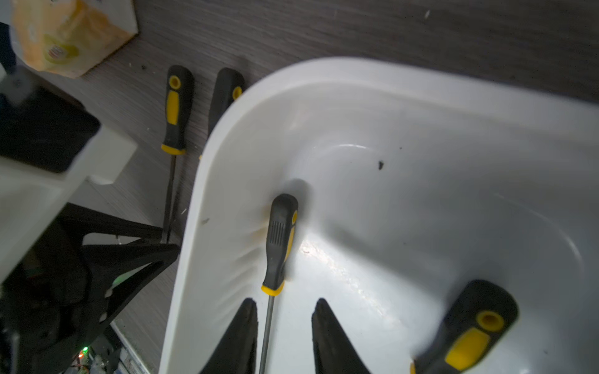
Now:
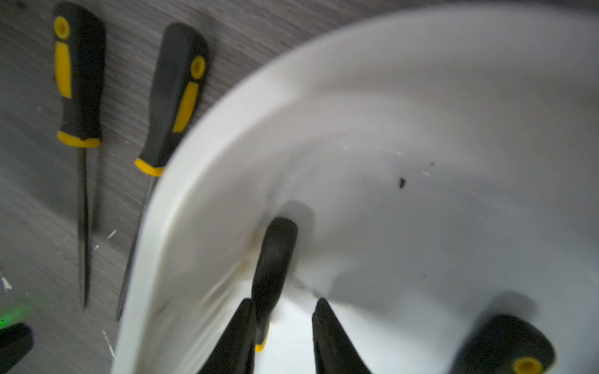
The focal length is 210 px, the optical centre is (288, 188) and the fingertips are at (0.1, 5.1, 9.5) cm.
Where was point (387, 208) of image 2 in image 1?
[370, 185]
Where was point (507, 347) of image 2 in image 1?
[474, 306]
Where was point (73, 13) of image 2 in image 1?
[182, 73]
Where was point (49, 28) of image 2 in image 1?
[161, 80]
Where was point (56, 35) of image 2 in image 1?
[169, 86]
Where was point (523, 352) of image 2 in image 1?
[486, 307]
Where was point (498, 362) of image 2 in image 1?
[466, 318]
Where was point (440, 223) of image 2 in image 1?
[414, 197]
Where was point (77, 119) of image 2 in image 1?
[177, 137]
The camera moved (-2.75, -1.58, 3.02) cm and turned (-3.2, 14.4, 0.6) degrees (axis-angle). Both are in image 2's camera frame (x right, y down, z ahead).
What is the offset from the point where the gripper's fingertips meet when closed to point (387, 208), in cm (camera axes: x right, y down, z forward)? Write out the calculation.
In image 1: (370, 185)
Lens distortion: small
Without the rotation = (370, 185) rotated by (3.2, -14.4, -0.6) degrees = (314, 173)
Shift in x = 314 - 387 = -73 px
Pixels from centre = 314 - 288 = 26 px
Depth = (focal length * move right - pixels from centre * move ahead) / shift = (210 * (-2.75) - 26 * 3.02) / (-73) = (-577.5 - 78.52) / (-73) = -656.02 / (-73) = 9.0 cm
Right of the camera = (x - centre x) * depth / focal length = (387 - 288) * 9.0 / 210 = 4.2 cm
Down from the camera = (y - centre y) * depth / focal length = (208 - 188) * 9.0 / 210 = 0.9 cm
Offset = (right, down, depth) - fingertips = (4.2, 0.9, 9.0) - (0.1, 5.1, 9.5) = (4.1, -4.2, -0.5) cm
Is that point where the fingertips would close? no
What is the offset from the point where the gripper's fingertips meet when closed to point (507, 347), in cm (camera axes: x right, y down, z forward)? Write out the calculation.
In image 1: (474, 306)
Lens distortion: small
Without the rotation = (474, 306) rotated by (3.2, -14.4, -0.6) degrees = (393, 273)
Shift in x = 393 - 507 = -114 px
Pixels from centre = 393 - 288 = 105 px
Depth = (focal length * move right - pixels from centre * move ahead) / shift = (210 * (-2.75) - 105 * 3.02) / (-114) = (-577.5 - 317.1) / (-114) = -894.6 / (-114) = 7.8 cm
Right of the camera: about 8.1 cm
Down from the camera: about 5.6 cm
Offset = (right, down, depth) - fingertips = (8.1, 5.6, 7.8) - (0.1, 5.1, 9.5) = (8.0, 0.5, -1.7) cm
Is that point where the fingertips would close? no
